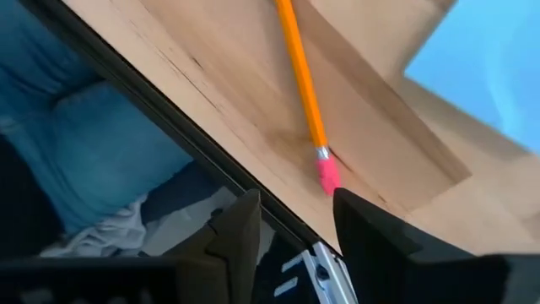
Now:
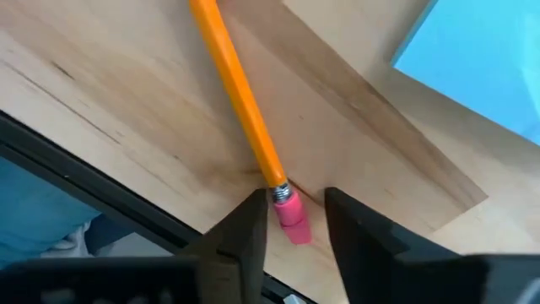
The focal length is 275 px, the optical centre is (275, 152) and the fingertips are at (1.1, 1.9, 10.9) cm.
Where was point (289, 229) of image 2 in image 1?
[324, 180]
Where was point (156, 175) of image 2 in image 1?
[240, 137]
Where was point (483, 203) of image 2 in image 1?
[468, 180]
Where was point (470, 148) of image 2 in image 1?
[461, 137]
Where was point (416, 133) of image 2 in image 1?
[421, 124]
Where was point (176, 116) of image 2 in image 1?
[261, 97]
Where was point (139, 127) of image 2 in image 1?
[236, 103]
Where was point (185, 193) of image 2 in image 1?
[256, 153]
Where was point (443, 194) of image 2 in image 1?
[438, 170]
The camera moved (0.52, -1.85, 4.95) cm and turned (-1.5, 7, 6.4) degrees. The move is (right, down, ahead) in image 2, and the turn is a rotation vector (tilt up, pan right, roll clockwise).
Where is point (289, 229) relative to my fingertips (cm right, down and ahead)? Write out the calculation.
Same point in image 1: (324, 180)
Lens distortion: small
Corrected for the turn = (324, 180) rotated by (1.5, -7, -6.4) degrees = (292, 169)
Parallax in y = 169 - 229 = -60 px
Pixels from centre = 169 - 152 = 17 px
Depth = (focal length × move down - pixels from centre × move ahead) / parallax = (275 × (-1.85) - 17 × 4.95) / (-60) = (-508.75 - 84.15) / (-60) = -592.9 / (-60) = 9.9 cm
Right of the camera = (x - centre x) × depth / focal length = (289 - 275) × 9.9 / 275 = 0.5 cm
Down from the camera = (y - centre y) × depth / focal length = (229 - 152) × 9.9 / 275 = 2.8 cm
Offset = (right, down, depth) - fingertips = (0.5, 2.8, 9.9) - (1.1, 1.9, 10.9) = (-0.6, 0.9, -1.0) cm
Between the fingers? yes
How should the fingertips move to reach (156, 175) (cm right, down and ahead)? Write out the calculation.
Same point in image 1: (240, 137)
Lens distortion: small
Corrected for the turn = (240, 137) rotated by (1.5, -7, -6.4) degrees = (203, 135)
Parallax in x = 203 - 156 = 47 px
Pixels from centre = 203 - 275 = -72 px
Depth = (focal length × move right - pixels from centre × move ahead) / parallax = (275 × 0.52 - (-72) × 4.95) / 47 = (143 - (-356.4)) / 47 = 499.4 / 47 = 10.6 cm
Right of the camera = (x - centre x) × depth / focal length = (156 - 275) × 10.6 / 275 = -4.6 cm
Down from the camera = (y - centre y) × depth / focal length = (175 - 152) × 10.6 / 275 = 0.9 cm
Offset = (right, down, depth) - fingertips = (-4.6, 0.9, 10.6) - (1.1, 1.9, 10.9) = (-5.7, -1.0, -0.3) cm
Between the fingers? no
